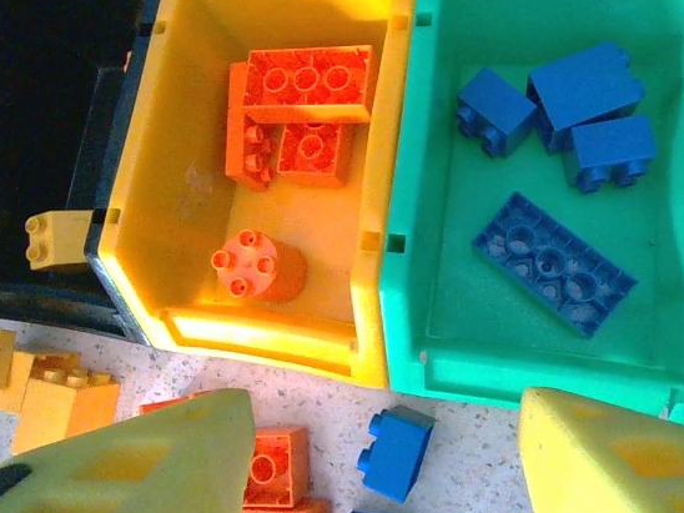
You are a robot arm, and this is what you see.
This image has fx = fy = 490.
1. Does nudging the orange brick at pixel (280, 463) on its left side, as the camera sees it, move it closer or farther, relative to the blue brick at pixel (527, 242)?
Closer.
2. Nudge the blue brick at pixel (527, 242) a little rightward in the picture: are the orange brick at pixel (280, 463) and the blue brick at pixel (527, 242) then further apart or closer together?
Further apart.
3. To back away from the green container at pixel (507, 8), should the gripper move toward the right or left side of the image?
Left.
